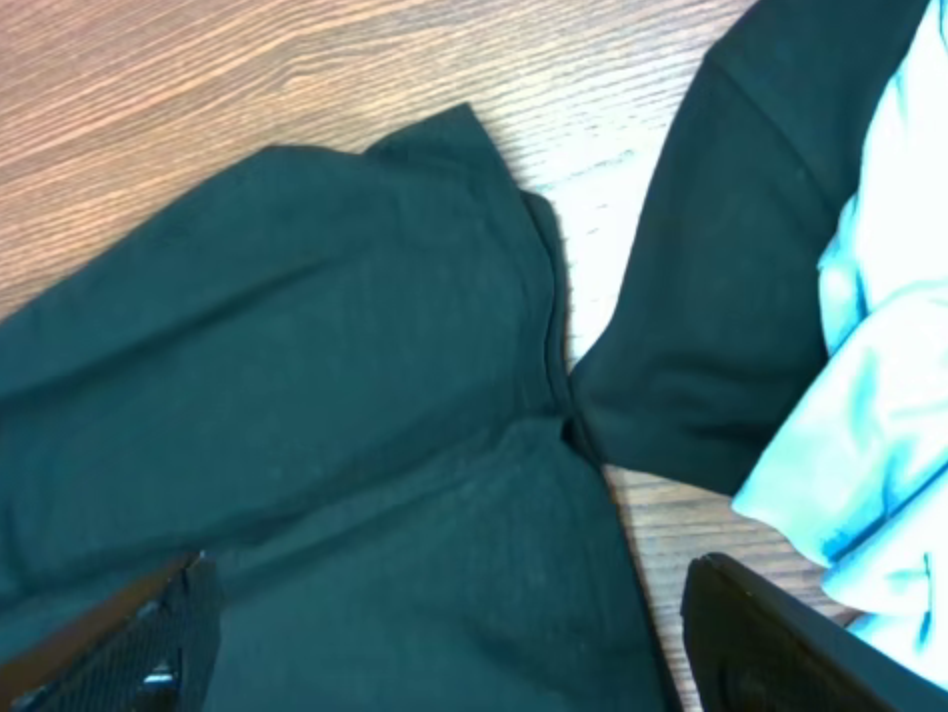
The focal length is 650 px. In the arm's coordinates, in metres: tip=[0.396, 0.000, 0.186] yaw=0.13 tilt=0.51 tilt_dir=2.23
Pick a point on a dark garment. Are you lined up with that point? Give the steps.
Dark garment: pixel (699, 371)
Where the gripper would land: (573, 434)
Error right in the image ≈ 0.051 m
Error up in the image ≈ 0.028 m
Image right, in the arm's axes = (cos(yaw), sin(yaw)) = (cos(0.13), sin(0.13)) = (0.992, 0.130)
Image up, in the arm's axes = (-sin(yaw), cos(yaw)) = (-0.130, 0.992)
Move = error right * image right + error up * image up = 0.051 * (0.992, 0.130) + 0.028 * (-0.130, 0.992) = (0.047, 0.034) m
Target = tip + move = (0.396, 0.000) + (0.047, 0.034) = (0.443, 0.034) m
Length of the move = sqrt(0.047^2 + 0.034^2) = 0.058 m
Lined up (within 0.02 m)? 0.058 >= 0.02, so no
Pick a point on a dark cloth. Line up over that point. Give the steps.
Dark cloth: pixel (271, 399)
Where the gripper would land: (573, 434)
Error right in the image ≈ -0.150 m
Error up in the image ≈ 0.012 m
Image right, in the arm's axes = (cos(yaw), sin(yaw)) = (cos(0.13), sin(0.13)) = (0.992, 0.130)
Image up, in the arm's axes = (-sin(yaw), cos(yaw)) = (-0.130, 0.992)
Move = error right * image right + error up * image up = -0.150 * (0.992, 0.130) + 0.012 * (-0.130, 0.992) = (-0.150, -0.008) m
Target = tip + move = (0.396, 0.000) + (-0.150, -0.008) = (0.246, -0.008) m
Length of the move = sqrt((-0.150)^2 + (-0.008)^2) = 0.150 m
Already lined up (within 0.02 m)? 0.150 >= 0.02, so no
